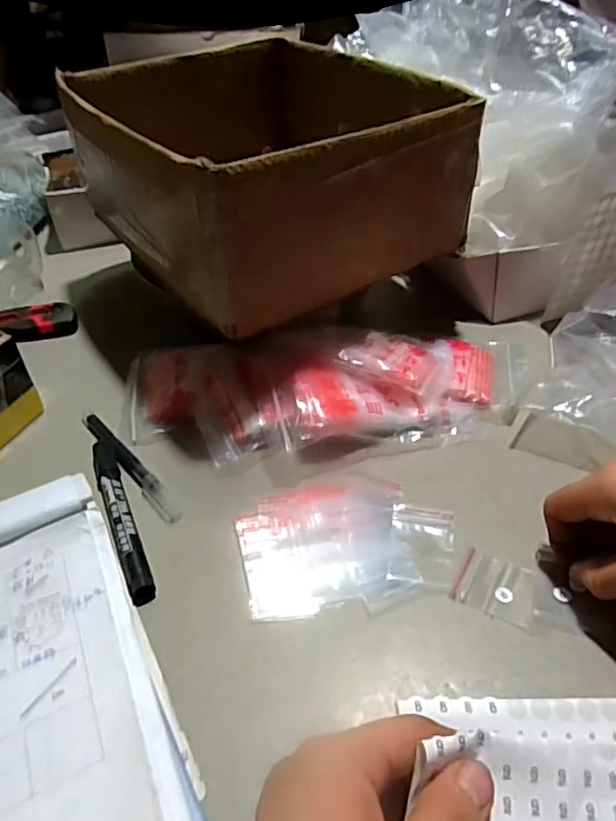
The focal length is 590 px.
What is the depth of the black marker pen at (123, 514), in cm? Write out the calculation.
Opposite edges: (97, 442), (146, 605)
Physical size across the line of sight: about 11.5 cm
Size in the image = sqrt((146 - 97)^2 + (605 - 442)^2) = 170 px
Distance from the camera = focal length * physical size / size in the image = 590 * 11.5 / 170 = 39.9 cm
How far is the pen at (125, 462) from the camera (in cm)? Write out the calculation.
Opposite edges: (90, 414), (177, 520)
Physical size across the line of sight: about 10.2 cm
Size in the image = sqrt((177 - 90)^2 + (520 - 414)^2) = 137 px
Distance from the camera = focal length * physical size / size in the image = 590 * 10.2 / 137 = 43.9 cm
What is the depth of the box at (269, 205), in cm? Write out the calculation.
Opposite edges: (61, 106), (485, 106)
Physical size across the line of sight: about 37.7 cm
Size in the image = 485 - 61 = 424 px
Distance from the camera = focal length * physical size / size in the image = 590 * 37.7 / 424 = 52.5 cm
